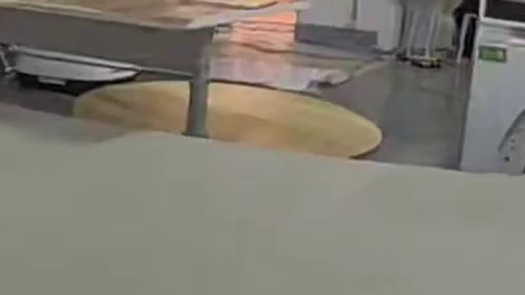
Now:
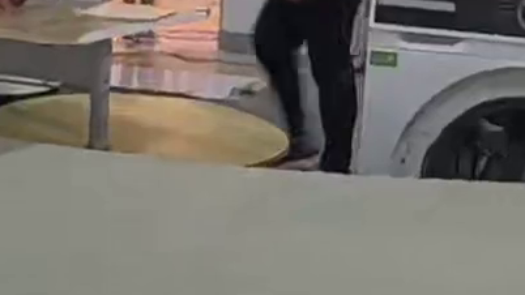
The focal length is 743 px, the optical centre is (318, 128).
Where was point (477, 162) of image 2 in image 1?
out of view
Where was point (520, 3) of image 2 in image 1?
out of view
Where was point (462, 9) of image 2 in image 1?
out of view
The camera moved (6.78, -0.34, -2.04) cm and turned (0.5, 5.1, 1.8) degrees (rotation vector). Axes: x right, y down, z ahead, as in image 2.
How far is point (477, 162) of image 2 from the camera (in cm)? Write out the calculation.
Match in image 1: out of view, so can't triangulate
Depth ≈ 137.7 cm
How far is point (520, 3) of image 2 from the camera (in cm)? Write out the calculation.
Match in image 1: out of view, so can't triangulate
Depth ≈ 127.0 cm
